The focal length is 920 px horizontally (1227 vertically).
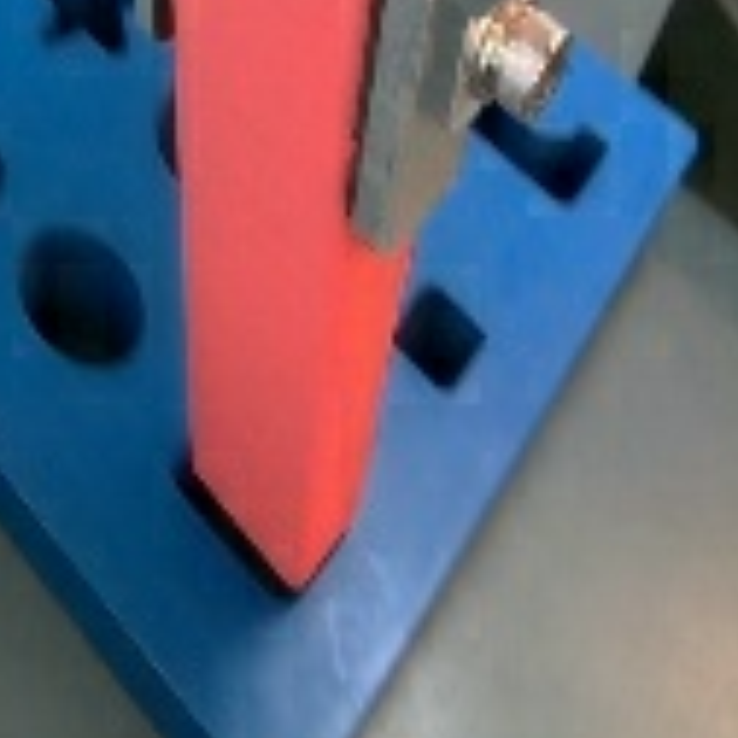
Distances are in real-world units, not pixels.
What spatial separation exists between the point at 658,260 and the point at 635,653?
121 mm

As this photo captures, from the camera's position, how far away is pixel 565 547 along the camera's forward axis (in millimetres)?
319

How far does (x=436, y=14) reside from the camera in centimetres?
11.6

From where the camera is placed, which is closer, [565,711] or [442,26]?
[442,26]

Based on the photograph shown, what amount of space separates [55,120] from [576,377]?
0.643 ft

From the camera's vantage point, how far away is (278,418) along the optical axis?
198 mm

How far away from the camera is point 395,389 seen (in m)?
0.273

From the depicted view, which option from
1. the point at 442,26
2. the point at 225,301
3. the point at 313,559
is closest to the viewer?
the point at 442,26

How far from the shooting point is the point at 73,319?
0.307 meters

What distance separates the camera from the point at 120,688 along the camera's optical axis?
27.3 centimetres

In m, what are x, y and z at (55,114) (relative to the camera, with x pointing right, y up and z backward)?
(-0.103, 0.063, -0.290)

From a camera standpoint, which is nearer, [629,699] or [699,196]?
[629,699]

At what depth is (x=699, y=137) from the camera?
377 millimetres

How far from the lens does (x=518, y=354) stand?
0.287 meters

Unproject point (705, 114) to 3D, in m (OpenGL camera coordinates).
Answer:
(0.128, 0.074, -0.371)

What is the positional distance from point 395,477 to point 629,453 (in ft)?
0.366

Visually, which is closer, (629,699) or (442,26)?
(442,26)

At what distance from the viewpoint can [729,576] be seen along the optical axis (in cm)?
32.6

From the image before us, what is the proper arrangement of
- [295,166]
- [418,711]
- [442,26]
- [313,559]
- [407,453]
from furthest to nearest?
[418,711]
[407,453]
[313,559]
[295,166]
[442,26]

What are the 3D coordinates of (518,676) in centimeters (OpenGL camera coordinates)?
(4.5, -7.0, -29.9)

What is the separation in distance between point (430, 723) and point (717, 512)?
0.118 meters

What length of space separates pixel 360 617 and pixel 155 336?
84mm

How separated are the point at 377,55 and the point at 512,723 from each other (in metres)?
0.206
